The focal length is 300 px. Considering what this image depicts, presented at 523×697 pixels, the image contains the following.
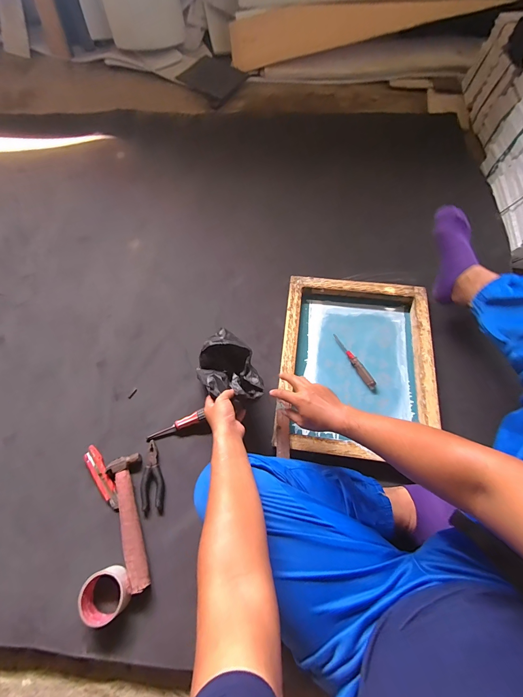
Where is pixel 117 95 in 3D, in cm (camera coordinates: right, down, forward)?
(-59.6, -104.9, 123.3)

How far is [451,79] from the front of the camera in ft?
3.71

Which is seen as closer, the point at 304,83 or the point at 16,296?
the point at 16,296

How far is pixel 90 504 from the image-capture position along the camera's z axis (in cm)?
66.5

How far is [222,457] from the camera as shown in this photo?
1.699 feet

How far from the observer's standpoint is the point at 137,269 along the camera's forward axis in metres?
0.94

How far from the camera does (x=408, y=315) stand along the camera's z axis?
0.81m

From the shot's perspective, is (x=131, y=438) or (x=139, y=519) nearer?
(x=139, y=519)

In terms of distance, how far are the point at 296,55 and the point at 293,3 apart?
0.15 m

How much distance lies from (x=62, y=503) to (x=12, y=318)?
22.12 inches

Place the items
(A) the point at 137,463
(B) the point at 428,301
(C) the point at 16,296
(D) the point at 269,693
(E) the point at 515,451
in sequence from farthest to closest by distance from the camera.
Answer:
(C) the point at 16,296 → (B) the point at 428,301 → (A) the point at 137,463 → (E) the point at 515,451 → (D) the point at 269,693

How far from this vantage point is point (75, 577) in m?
0.60

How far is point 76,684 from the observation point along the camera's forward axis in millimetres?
559

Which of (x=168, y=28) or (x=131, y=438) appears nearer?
(x=131, y=438)

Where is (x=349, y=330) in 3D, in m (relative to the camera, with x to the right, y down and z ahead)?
(0.233, -0.047, 0.792)

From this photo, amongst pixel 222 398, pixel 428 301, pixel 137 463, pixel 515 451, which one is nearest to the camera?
pixel 515 451

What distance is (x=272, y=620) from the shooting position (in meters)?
0.33

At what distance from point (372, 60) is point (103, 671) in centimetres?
195.7

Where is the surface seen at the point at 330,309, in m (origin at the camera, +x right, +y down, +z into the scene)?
(0.193, -0.109, 0.827)

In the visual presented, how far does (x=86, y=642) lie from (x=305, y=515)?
1.553 ft

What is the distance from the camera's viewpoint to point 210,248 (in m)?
1.02

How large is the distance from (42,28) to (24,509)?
1925 mm

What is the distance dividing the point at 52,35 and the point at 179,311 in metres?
1.51
